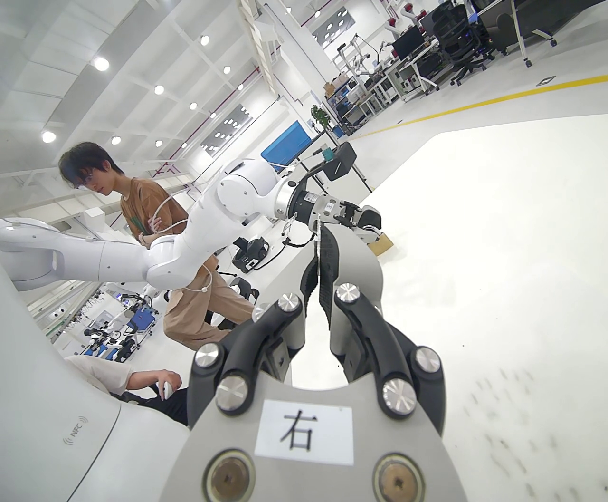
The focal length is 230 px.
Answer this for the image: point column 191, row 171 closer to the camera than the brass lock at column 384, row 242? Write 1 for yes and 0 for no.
0
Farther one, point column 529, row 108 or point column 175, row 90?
Point column 175, row 90.
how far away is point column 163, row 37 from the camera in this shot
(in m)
3.22 metres.
